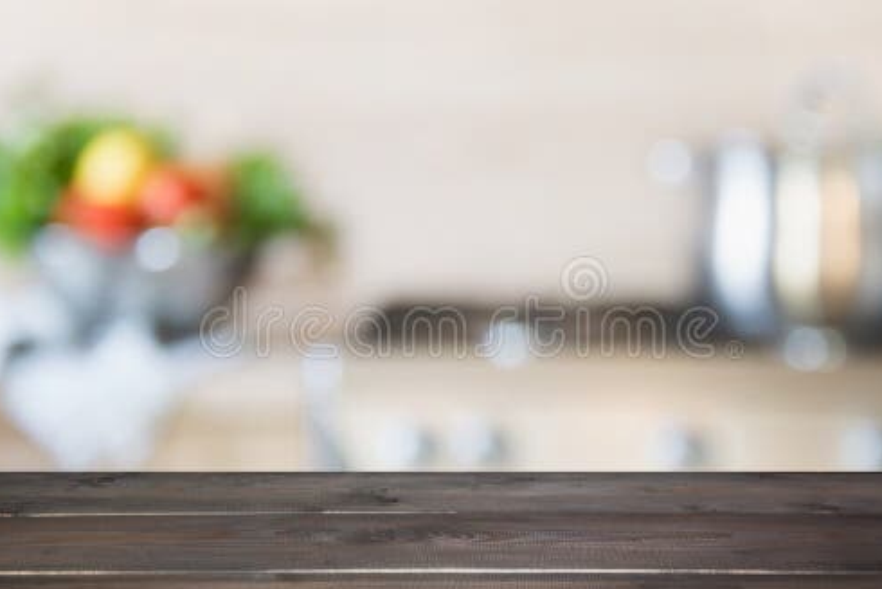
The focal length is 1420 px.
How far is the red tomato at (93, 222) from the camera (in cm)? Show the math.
Opposite edges: (56, 209), (142, 229)
Real size ≈ 10.6 cm
Size in the image = √((142 - 56)² + (229 - 209)²) = 88 px
Depth = focal length · real size / size in the image = 1420 · 10.6 / 88 = 171.0 cm
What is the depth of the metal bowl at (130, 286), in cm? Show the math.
Opposite edges: (29, 256), (255, 267)
Real size ≈ 26.6 cm
Size in the image = √((255 - 29)² + (267 - 256)²) = 226 px
Depth = focal length · real size / size in the image = 1420 · 26.6 / 226 = 167.1 cm
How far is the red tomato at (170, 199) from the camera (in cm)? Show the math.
Opposite edges: (136, 199), (213, 199)
Real size ≈ 9.3 cm
Size in the image = 213 - 136 = 77 px
Depth = focal length · real size / size in the image = 1420 · 9.3 / 77 = 171.5 cm
